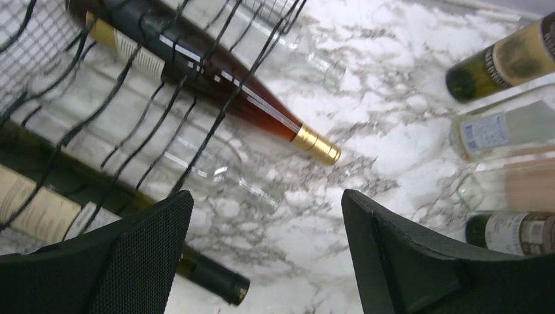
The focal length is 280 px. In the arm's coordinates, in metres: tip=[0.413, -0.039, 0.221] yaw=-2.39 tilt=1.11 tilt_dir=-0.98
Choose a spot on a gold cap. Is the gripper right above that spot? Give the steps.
Gold cap: at (309, 140)
Where the gripper would land: (218, 211)
Offset right in the image ≈ 0.097 m
Offset up in the image ≈ 0.082 m
Image right, in the arm's axes = (cos(yaw), sin(yaw)) = (cos(-2.39), sin(-2.39)) = (-0.731, -0.683)
Image up, in the arm's axes = (-sin(yaw), cos(yaw)) = (0.683, -0.731)
Move = offset right · image right + offset up · image up = 0.097 · (-0.731, -0.683) + 0.082 · (0.683, -0.731) = (-0.015, -0.126) m
New position = tip + move = (0.413, -0.039) + (-0.015, -0.126) = (0.398, -0.165) m
Length of the move = √((-0.015)² + (-0.126)²) = 0.127 m
Lined up (within 0.02 m)? 0.127 ≥ 0.02, so no
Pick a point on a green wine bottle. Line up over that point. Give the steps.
Green wine bottle: at (515, 61)
Where the gripper would land: (218, 211)
Offset right in the image ≈ 0.382 m
Offset up in the image ≈ 0.205 m
Image right, in the arm's axes = (cos(yaw), sin(yaw)) = (cos(-2.39), sin(-2.39)) = (-0.731, -0.683)
Image up, in the arm's axes = (-sin(yaw), cos(yaw)) = (0.683, -0.731)
Move = offset right · image right + offset up · image up = 0.382 · (-0.731, -0.683) + 0.205 · (0.683, -0.731) = (-0.139, -0.411) m
New position = tip + move = (0.413, -0.039) + (-0.139, -0.411) = (0.274, -0.450) m
Length of the move = √((-0.139)² + (-0.411)²) = 0.434 m
Lined up before the move (within 0.02 m)? 0.434 ≥ 0.02, so no
